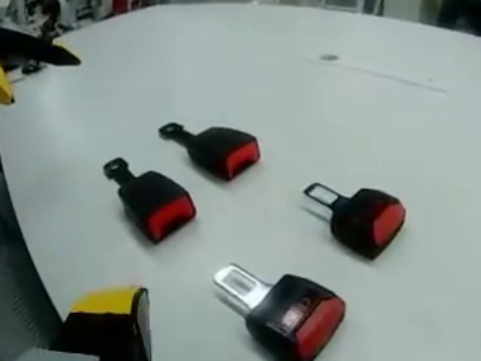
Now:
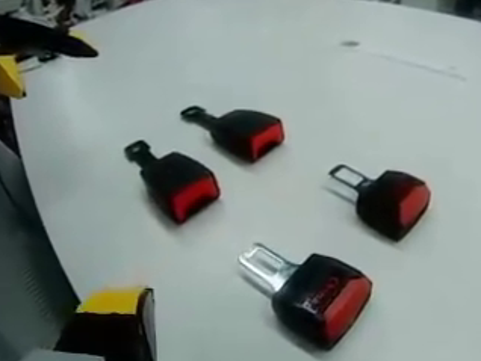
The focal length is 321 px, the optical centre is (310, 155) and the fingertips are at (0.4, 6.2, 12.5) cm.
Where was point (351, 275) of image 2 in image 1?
[324, 296]
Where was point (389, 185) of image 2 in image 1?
[363, 203]
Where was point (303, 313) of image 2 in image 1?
[276, 334]
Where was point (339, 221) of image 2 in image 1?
[313, 240]
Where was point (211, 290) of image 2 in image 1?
[187, 309]
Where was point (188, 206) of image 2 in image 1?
[164, 225]
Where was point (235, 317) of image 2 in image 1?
[211, 336]
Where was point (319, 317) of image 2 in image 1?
[292, 338]
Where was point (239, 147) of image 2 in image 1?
[216, 165]
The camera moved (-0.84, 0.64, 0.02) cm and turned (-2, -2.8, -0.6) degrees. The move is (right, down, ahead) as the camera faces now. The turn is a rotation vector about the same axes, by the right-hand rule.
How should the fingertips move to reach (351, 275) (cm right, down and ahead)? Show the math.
Match in image 1: (324, 296)
Lens distortion: too large to triangulate
Estimated depth ≈ 18.4 cm
Right of the camera ≈ 2.5 cm
Down from the camera ≈ 7.3 cm
Offset = (right, down, depth) - fingertips = (2.5, 7.3, 18.4) - (0.4, 6.2, 12.5) = (2.1, 1.1, 5.9) cm
Between the fingers? no
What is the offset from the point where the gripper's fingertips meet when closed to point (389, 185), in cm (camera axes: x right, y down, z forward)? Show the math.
Match in image 1: (363, 203)
Lens distortion: too large to triangulate
Estimated depth ≈ 24.9 cm
Right of the camera ≈ 6.3 cm
Down from the camera ≈ 2.3 cm
Offset = (right, down, depth) - fingertips = (6.3, 2.3, 24.9) - (0.4, 6.2, 12.5) = (5.9, -3.9, 12.4) cm
Between the fingers? no
